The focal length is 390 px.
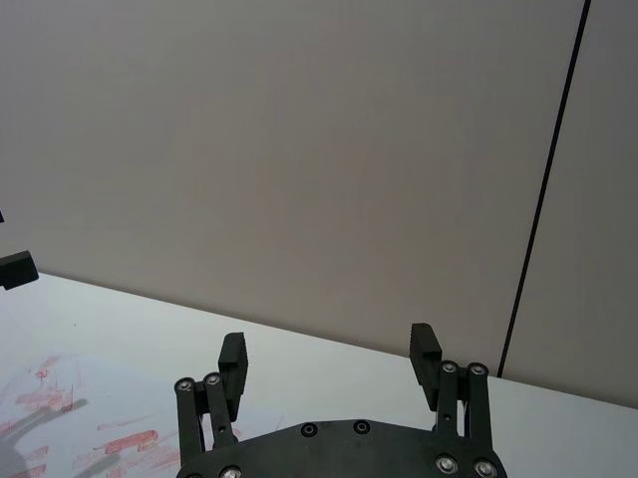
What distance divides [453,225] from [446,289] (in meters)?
0.072

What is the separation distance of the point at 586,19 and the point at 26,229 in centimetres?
74.6

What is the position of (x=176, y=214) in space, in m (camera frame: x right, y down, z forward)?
(-0.178, -0.032, 0.498)

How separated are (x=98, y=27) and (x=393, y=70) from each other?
33.7cm

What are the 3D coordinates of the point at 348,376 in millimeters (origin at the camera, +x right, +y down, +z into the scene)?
(34, 150, 426)

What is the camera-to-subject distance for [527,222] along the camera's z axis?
0.358m

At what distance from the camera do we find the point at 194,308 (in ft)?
1.793

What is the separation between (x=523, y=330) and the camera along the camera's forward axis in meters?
0.398

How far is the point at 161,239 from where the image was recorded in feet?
1.715

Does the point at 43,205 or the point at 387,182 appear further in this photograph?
the point at 43,205

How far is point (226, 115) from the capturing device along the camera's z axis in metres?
0.422

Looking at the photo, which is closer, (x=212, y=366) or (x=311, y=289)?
(x=212, y=366)

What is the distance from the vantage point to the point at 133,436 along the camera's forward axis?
34.7cm

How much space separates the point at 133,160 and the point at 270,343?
0.934 feet

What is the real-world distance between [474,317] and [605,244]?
0.449 ft

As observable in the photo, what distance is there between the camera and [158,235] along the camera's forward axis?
0.522m

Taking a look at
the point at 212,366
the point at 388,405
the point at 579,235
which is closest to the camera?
the point at 579,235

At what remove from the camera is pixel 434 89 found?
1.129ft

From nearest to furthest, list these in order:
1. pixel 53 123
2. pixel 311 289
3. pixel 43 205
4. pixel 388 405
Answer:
pixel 388 405 → pixel 311 289 → pixel 53 123 → pixel 43 205

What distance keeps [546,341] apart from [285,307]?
0.952 ft

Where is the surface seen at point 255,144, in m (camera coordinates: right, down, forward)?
(-0.066, -0.102, 0.425)

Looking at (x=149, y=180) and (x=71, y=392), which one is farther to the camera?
(x=149, y=180)

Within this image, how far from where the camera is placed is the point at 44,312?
51.9 cm
